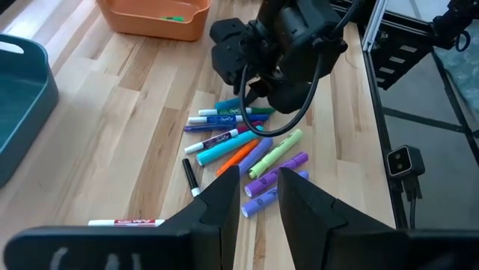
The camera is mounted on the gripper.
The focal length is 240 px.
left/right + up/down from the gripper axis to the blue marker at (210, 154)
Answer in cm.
Left: 5.6cm, then down: 9.3cm
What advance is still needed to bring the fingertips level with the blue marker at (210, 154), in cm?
Roughly 23.6cm
